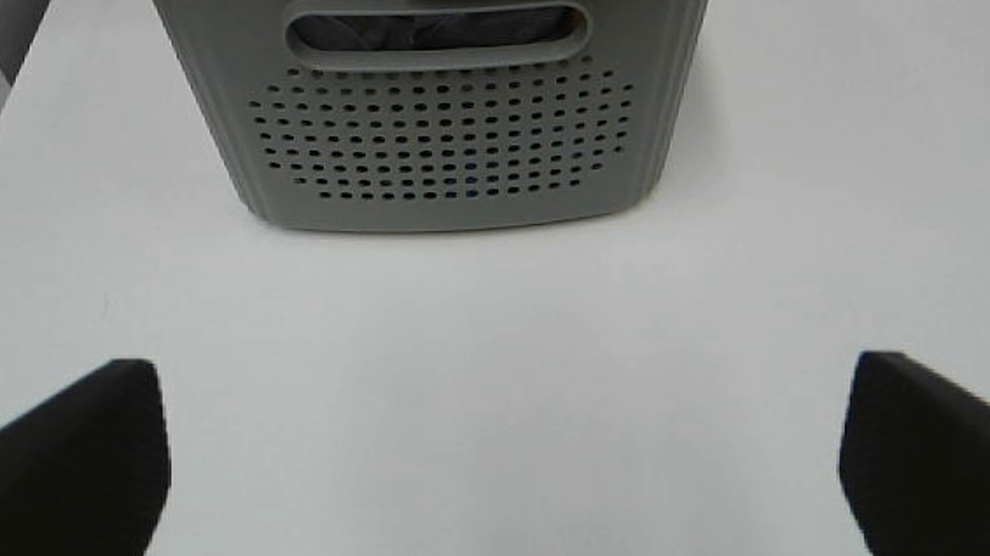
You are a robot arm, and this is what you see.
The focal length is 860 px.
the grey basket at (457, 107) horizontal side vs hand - left
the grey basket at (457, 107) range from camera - 37.1 cm
